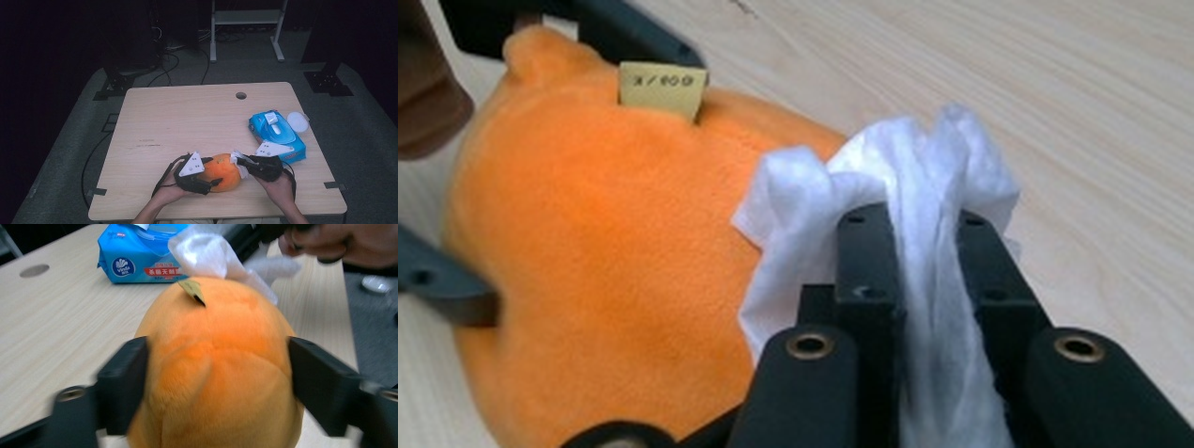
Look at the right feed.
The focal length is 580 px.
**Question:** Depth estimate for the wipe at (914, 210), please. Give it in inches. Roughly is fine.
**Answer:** Estimated at 4 inches.

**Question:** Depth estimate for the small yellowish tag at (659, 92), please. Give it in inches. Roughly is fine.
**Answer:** Estimated at 5 inches.

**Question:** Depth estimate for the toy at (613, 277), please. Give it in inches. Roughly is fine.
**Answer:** Estimated at 4 inches.

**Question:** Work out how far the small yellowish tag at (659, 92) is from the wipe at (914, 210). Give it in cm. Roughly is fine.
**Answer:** 6 centimeters or so.

